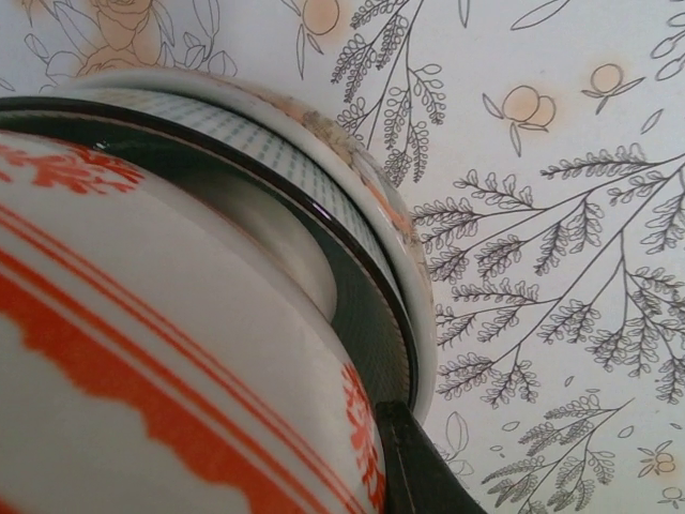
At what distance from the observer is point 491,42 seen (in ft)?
0.391

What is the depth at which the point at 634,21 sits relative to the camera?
4.28 inches

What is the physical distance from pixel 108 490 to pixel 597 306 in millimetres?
139

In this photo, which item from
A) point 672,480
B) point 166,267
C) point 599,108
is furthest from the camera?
point 672,480

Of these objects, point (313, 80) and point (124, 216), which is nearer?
point (124, 216)

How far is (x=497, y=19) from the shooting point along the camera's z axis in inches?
4.59

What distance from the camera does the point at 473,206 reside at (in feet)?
0.456

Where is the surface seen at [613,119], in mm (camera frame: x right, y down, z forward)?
(70, -35, 119)

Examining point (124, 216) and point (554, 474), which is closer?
point (124, 216)

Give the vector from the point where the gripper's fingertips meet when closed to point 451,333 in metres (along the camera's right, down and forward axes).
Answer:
(0.036, -0.008, 0.066)

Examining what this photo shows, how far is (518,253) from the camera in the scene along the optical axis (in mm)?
141

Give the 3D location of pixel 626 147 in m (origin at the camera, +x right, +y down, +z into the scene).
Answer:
(0.074, -0.029, 0.120)

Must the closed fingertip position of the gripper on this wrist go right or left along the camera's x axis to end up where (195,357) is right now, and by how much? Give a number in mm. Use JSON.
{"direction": "left", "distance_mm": 20}

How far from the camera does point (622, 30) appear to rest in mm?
110

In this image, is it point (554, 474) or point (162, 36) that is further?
point (554, 474)

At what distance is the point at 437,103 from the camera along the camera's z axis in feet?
0.425

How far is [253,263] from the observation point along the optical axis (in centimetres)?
7.3

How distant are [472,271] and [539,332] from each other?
30mm

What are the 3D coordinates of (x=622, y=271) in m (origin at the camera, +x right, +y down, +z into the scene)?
(0.081, 0.004, 0.134)

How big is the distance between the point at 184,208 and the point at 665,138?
11.8 cm

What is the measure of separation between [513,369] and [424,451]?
10.4 centimetres

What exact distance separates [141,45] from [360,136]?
7.8 cm

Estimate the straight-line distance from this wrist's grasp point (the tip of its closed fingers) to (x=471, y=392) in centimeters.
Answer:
8.8

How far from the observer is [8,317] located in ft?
0.162

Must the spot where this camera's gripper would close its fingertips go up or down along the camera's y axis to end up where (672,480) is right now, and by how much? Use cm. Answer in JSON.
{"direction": "down", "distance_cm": 4.3}

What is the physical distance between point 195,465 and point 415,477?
28 millimetres

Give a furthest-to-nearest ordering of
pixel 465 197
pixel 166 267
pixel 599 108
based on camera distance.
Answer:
pixel 465 197
pixel 599 108
pixel 166 267
